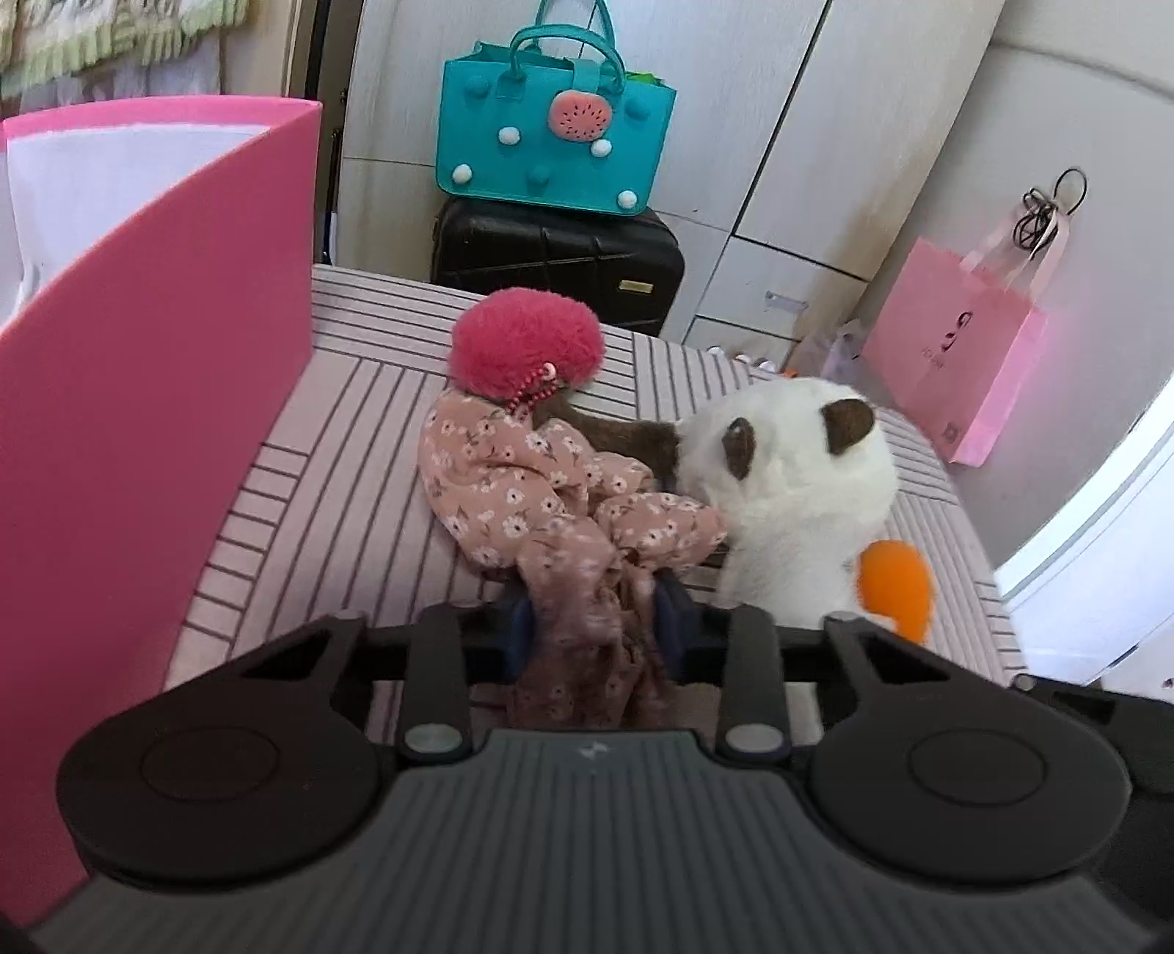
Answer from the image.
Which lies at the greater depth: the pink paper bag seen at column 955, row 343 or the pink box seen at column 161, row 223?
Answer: The pink paper bag
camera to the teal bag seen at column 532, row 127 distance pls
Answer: Around 61.0 centimeters
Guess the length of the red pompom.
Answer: Around 6.4 centimeters
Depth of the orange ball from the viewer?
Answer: Around 17.9 centimeters
